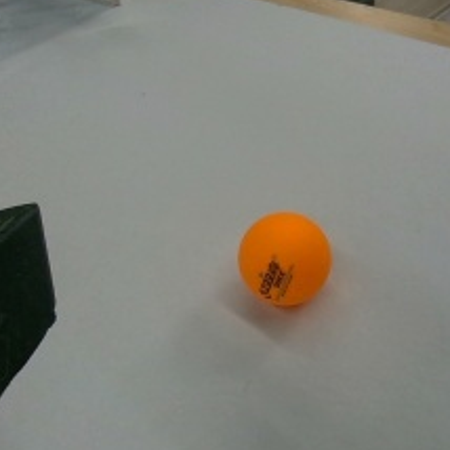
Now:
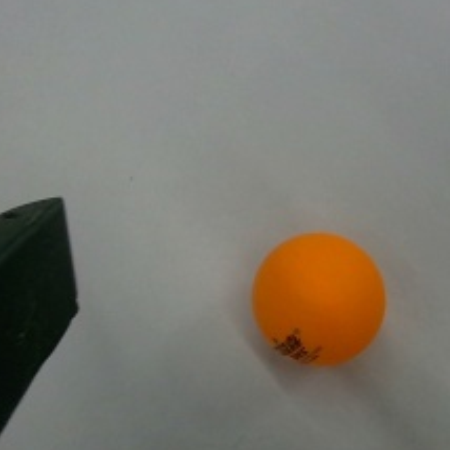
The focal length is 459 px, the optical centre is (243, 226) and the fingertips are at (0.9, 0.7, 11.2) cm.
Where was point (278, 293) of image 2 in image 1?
[257, 240]
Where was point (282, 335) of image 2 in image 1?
[265, 266]
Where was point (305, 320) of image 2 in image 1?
[279, 250]
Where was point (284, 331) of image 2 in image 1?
[266, 261]
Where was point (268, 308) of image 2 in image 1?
[251, 252]
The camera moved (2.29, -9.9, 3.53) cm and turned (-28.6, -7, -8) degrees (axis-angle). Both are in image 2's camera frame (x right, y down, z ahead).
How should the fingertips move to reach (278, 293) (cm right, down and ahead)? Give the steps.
In image 1: (257, 240)
Lens distortion: small
With the camera's turn undone = (257, 240) rotated by (28.6, 7, 8) degrees = (335, -1)
Disparity in y = -1 - 293 = -294 px
Pixels from centre = -1 - 226 = -227 px
Depth = (focal length · move down - pixels from centre · move ahead) / disparity = (459 · (-9.9) - (-227) · 3.53) / (-294) = (-4544.1 - (-801.31)) / (-294) = -3742.79 / (-294) = 12.7 cm
Right of the camera = (x - centre x) · depth / focal length = (278 - 243) · 12.7 / 459 = 1.0 cm
Down from the camera = (y - centre y) · depth / focal length = (293 - 226) · 12.7 / 459 = 1.9 cm
From the fingertips = (right, down, depth) - fingertips = (1.0, 1.9, 12.7) - (0.9, 0.7, 11.2) = (0.1, 1.2, 1.5) cm
Between the fingers? maybe
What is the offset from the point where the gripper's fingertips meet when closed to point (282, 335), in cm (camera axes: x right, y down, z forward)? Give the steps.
In image 1: (265, 266)
Lens distortion: small
With the camera's turn undone = (265, 266) rotated by (28.6, 7, 8) degrees = (338, 32)
Disparity in y = 32 - 335 = -303 px
Pixels from centre = 32 - 226 = -194 px
Depth = (focal length · move down - pixels from centre · move ahead) / disparity = (459 · (-9.9) - (-194) · 3.53) / (-303) = (-4544.1 - (-684.82)) / (-303) = -3859.28 / (-303) = 12.7 cm
Right of the camera = (x - centre x) · depth / focal length = (282 - 243) · 12.7 / 459 = 1.1 cm
Down from the camera = (y - centre y) · depth / focal length = (335 - 226) · 12.7 / 459 = 3.0 cm
From the fingertips = (right, down, depth) - fingertips = (1.1, 3.0, 12.7) - (0.9, 0.7, 11.2) = (0.2, 2.3, 1.5) cm
Between the fingers? no
